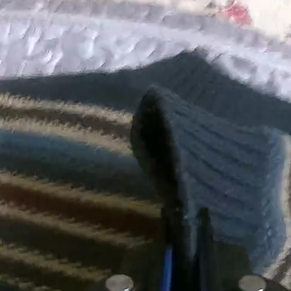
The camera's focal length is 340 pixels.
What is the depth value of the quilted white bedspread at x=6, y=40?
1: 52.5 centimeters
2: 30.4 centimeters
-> 2
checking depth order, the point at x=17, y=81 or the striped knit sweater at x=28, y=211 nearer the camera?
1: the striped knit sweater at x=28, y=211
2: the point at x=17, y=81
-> 1
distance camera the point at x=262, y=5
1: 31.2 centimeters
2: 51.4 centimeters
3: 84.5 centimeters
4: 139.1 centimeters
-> 3
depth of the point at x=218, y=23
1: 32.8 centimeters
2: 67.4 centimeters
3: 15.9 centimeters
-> 1
